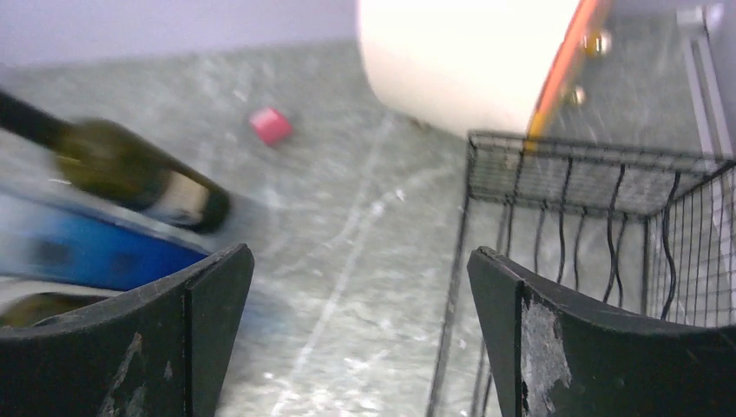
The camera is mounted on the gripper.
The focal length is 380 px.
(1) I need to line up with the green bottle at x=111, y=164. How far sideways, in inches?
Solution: 9.5 inches left
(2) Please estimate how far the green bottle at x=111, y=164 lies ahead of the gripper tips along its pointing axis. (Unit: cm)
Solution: 17.2 centimetres
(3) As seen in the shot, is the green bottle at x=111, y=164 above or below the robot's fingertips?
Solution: above
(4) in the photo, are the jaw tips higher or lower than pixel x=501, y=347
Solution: higher
